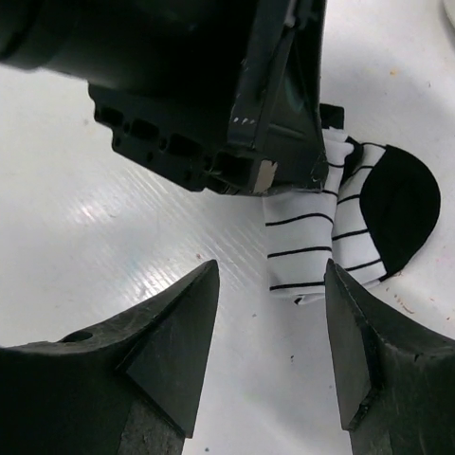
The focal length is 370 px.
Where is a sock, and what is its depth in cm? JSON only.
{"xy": [300, 217], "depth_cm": 18.1}
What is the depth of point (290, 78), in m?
0.135
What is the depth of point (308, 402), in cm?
19.1
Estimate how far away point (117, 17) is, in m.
0.074
